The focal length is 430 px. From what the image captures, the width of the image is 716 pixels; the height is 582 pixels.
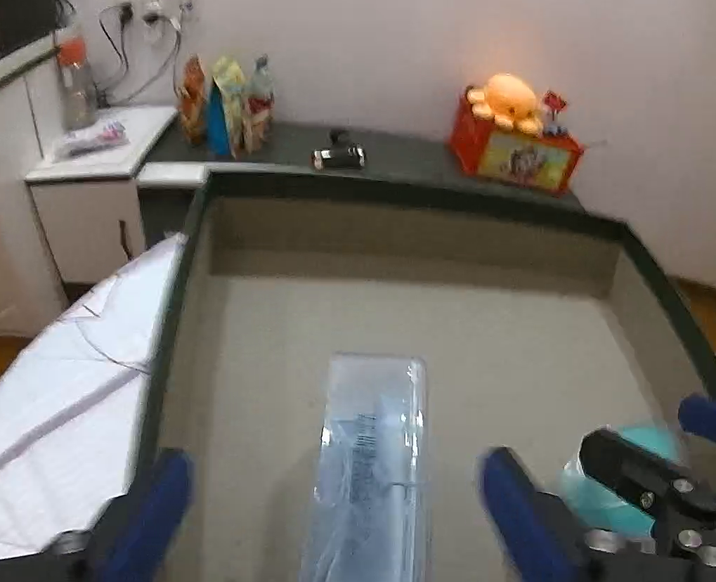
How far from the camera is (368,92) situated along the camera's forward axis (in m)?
1.120

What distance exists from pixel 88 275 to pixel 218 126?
21.11 inches

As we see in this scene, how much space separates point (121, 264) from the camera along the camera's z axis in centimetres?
100.2

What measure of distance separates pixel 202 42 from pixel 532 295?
43.40 inches

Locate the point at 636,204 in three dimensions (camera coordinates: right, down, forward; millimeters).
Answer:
(1074, -360, 1398)

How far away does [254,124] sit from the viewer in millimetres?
951

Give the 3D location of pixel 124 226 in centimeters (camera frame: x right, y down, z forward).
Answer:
(-55.2, -16.5, 91.8)

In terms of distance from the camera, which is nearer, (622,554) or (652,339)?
(622,554)

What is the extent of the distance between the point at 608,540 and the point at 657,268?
231 millimetres

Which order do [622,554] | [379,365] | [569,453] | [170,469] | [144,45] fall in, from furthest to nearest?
[144,45], [569,453], [379,365], [170,469], [622,554]

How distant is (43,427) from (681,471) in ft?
0.817

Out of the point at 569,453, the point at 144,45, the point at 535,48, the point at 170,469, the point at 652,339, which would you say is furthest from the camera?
the point at 535,48

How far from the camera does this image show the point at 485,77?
3.613ft

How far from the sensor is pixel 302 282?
240 mm

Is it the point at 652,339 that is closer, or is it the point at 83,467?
the point at 83,467

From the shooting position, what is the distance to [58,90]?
33.24 inches

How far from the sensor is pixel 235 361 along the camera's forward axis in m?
0.195

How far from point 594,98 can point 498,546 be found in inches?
55.14

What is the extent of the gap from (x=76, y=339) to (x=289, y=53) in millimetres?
1067

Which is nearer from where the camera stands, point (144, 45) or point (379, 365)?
point (379, 365)

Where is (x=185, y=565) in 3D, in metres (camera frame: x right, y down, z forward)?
(-0.062, 0.098, 0.125)

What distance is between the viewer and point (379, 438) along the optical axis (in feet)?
0.378

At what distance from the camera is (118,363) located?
0.184 m
